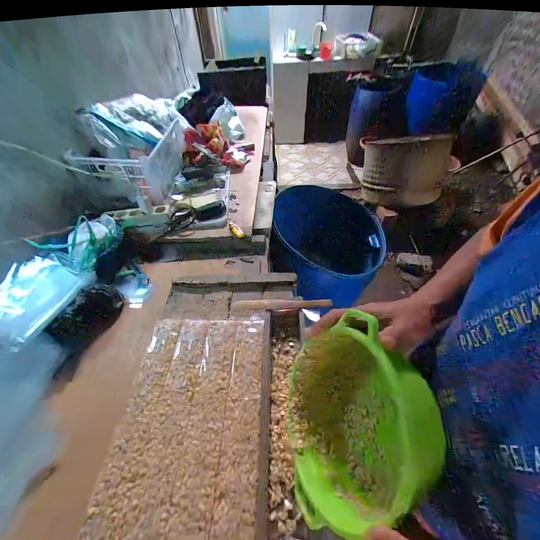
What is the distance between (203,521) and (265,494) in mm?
91

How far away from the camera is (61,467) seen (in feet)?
1.60

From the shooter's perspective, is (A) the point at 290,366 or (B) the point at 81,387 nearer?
(A) the point at 290,366

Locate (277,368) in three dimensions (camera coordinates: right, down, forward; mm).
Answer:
(16, 203, 514)

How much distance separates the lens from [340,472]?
1.111 feet

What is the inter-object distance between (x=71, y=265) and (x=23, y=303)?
0.14 meters

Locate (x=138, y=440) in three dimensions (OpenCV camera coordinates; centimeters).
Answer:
(-22.3, 28.8, 42.2)

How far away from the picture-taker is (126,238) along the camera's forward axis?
844 millimetres

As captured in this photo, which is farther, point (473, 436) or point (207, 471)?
point (207, 471)

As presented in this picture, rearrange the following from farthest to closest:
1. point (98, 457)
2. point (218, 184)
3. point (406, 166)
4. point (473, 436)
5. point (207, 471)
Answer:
point (218, 184) → point (406, 166) → point (98, 457) → point (207, 471) → point (473, 436)

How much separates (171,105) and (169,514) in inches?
62.73

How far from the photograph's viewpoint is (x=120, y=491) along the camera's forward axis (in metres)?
0.38

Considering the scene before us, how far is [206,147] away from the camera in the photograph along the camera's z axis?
1.08 m

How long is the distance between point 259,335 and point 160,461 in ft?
0.86

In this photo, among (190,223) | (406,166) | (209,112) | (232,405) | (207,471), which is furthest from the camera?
(209,112)

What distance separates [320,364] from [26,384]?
24.96 inches

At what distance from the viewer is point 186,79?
5.921 feet

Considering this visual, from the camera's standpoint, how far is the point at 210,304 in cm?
64.0

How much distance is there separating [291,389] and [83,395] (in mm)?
502

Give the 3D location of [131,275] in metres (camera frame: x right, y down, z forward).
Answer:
(-0.418, 0.017, 0.752)

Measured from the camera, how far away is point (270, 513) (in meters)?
0.37

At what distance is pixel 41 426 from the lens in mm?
517

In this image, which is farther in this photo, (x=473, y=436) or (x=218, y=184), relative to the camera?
(x=218, y=184)
